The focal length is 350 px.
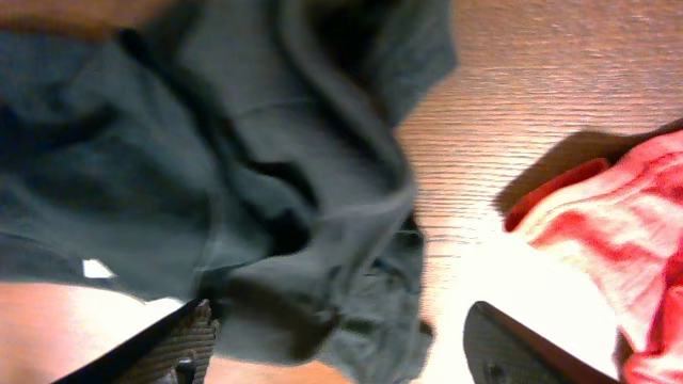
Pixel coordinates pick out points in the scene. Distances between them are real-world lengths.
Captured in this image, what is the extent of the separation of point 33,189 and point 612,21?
11.50 inches

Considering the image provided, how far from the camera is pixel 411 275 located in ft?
0.60

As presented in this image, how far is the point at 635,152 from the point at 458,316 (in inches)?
4.67

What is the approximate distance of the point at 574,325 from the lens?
0.610ft

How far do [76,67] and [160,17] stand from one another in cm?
5.6

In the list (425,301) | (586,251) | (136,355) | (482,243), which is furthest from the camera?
(425,301)

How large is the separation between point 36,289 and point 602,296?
1.262 ft

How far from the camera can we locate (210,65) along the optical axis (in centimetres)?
14.8

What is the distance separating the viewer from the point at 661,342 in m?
0.16

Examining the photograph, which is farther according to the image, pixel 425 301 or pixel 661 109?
pixel 425 301

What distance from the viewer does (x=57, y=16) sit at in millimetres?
166

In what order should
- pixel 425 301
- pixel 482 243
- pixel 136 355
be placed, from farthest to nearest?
pixel 425 301, pixel 482 243, pixel 136 355

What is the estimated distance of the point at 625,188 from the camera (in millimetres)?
136

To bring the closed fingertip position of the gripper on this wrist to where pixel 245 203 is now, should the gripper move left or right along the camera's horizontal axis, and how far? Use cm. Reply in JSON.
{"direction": "left", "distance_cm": 4.6}

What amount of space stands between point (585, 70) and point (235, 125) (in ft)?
0.47

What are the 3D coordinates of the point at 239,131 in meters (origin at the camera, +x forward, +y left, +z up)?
(0.157, 0.045, 0.027)

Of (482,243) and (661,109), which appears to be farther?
(482,243)

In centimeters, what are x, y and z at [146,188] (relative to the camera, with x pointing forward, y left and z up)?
(18.7, 10.4, 0.1)

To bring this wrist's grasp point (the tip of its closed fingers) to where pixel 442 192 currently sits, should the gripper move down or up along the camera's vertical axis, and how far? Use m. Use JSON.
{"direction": "up", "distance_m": 0.034}

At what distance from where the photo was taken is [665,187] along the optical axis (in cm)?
13.9

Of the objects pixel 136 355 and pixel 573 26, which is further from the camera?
pixel 573 26

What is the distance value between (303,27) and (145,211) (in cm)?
13.0

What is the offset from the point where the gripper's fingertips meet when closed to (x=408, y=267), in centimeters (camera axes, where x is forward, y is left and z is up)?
(8.6, -3.7, -0.5)

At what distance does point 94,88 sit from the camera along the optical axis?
0.17 metres

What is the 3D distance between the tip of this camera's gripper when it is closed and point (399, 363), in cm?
13.1

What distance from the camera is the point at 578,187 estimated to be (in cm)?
14.1

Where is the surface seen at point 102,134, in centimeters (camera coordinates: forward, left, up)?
(18.4, 12.6, 3.0)
